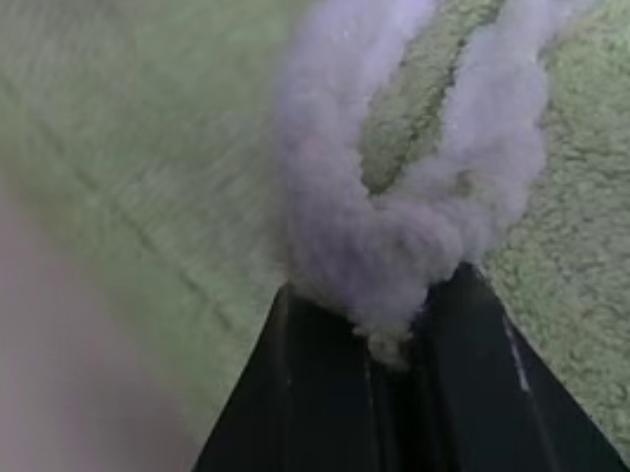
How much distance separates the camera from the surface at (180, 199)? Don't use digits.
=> Eleven centimetres
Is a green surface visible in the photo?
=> Yes, it is.
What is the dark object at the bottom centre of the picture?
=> It appears to be the black jaws of the gripper.
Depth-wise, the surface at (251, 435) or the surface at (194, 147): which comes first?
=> The surface at (251, 435)
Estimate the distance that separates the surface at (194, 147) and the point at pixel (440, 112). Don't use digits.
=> Three centimetres
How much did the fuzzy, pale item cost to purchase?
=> The price cannot be determined from the photo.
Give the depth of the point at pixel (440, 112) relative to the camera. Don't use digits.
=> Ten centimetres
